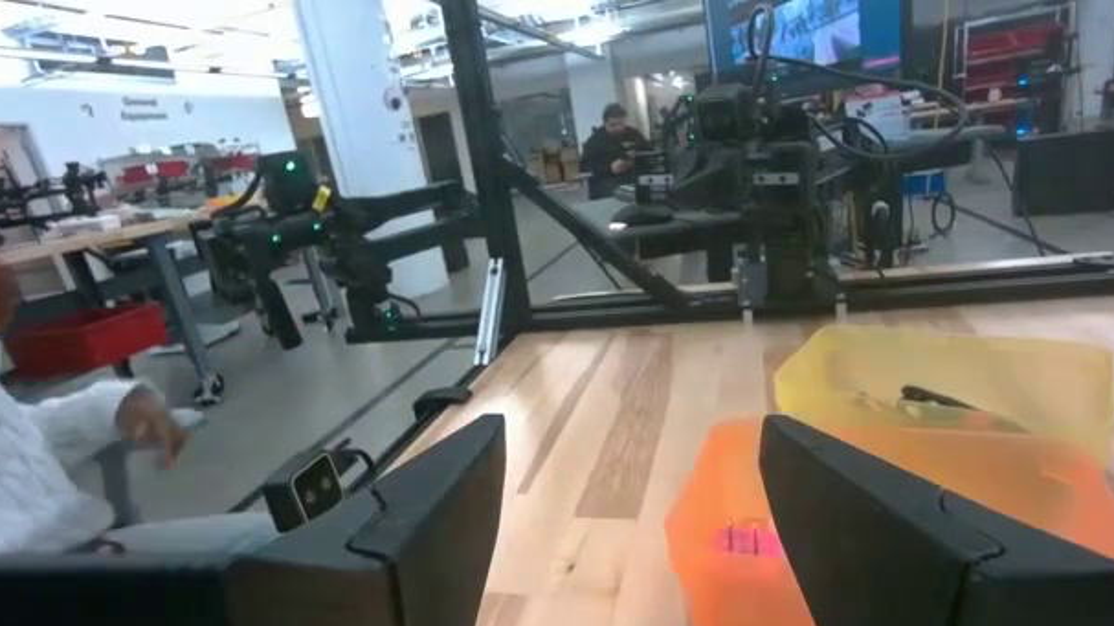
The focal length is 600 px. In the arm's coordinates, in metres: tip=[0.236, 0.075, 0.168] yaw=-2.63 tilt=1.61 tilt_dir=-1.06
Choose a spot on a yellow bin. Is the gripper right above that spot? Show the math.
Yellow bin: at (1036, 384)
Spot straight below the gripper: below the picture
Error right in the picture ≈ 0.293 m
Error up in the picture ≈ 0.281 m
Picture right, in the arm's axes = (cos(yaw), sin(yaw)) = (cos(-2.63), sin(-2.63)) = (-0.872, -0.490)
Picture up, in the arm's axes = (-sin(yaw), cos(yaw)) = (0.490, -0.872)
Move = error right * picture right + error up * picture up = 0.293 * (-0.872, -0.490) + 0.281 * (0.490, -0.872) = (-0.118, -0.389) m
New position = tip + move = (0.236, 0.075) + (-0.118, -0.389) = (0.118, -0.314) m
Distance to move = sqrt((-0.118)^2 + (-0.389)^2) = 0.407 m
Lined up (within 0.02 m)? 0.407 >= 0.02, so no
